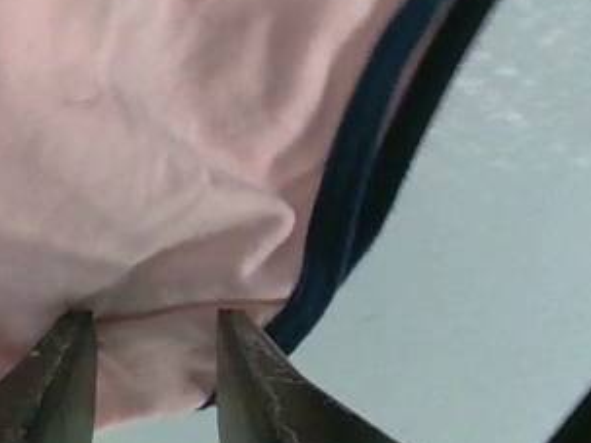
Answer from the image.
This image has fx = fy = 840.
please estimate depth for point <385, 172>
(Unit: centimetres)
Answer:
Approx. 17.1 centimetres
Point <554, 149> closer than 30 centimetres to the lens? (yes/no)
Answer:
Yes
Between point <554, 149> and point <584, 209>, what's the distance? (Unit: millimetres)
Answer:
Approx. 25 millimetres
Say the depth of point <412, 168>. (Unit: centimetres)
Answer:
Approx. 18.4 centimetres
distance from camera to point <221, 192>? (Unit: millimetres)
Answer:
Approx. 147 millimetres
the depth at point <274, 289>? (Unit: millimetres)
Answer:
Approx. 165 millimetres
